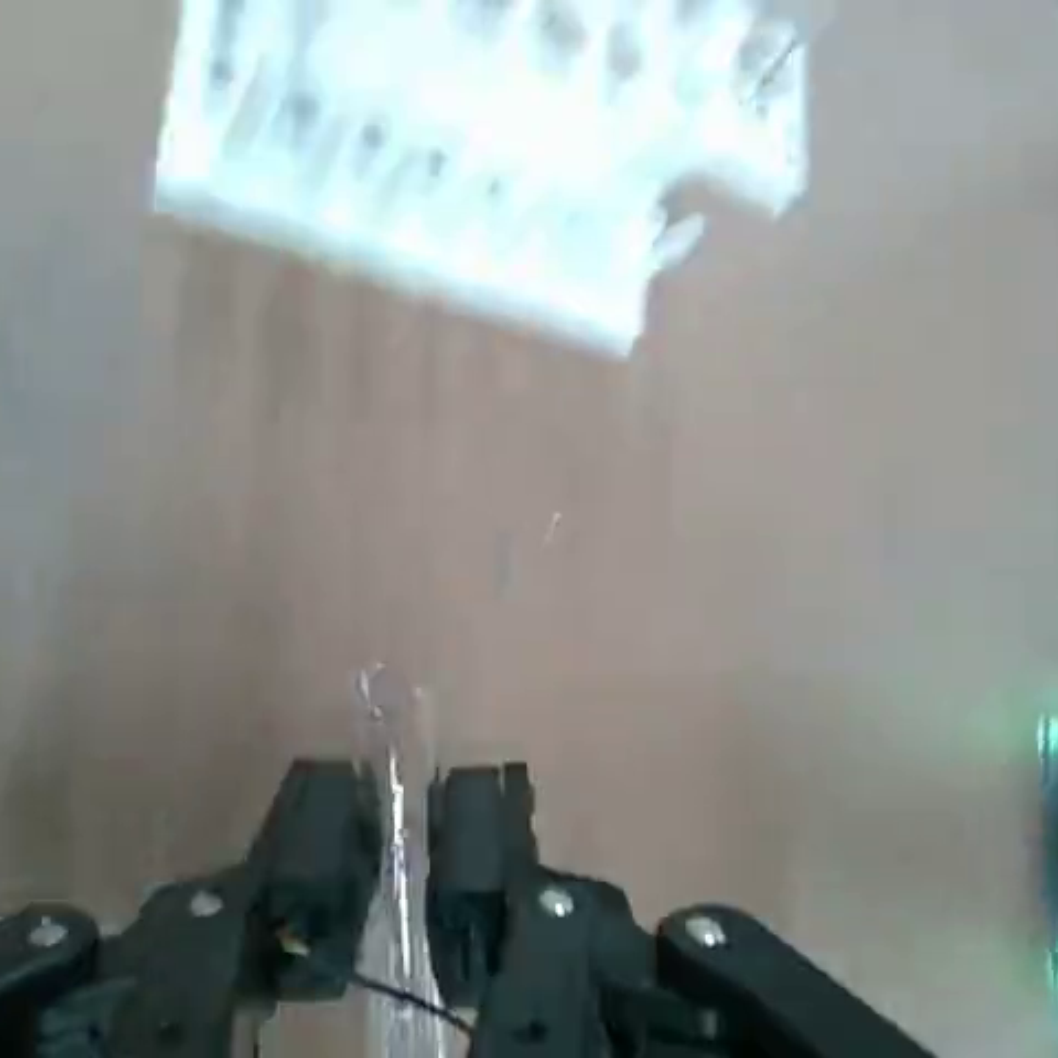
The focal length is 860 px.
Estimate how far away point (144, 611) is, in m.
0.29
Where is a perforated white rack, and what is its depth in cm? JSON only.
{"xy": [483, 155], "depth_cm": 36.6}
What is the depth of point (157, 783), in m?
0.28
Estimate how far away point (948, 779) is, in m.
0.49
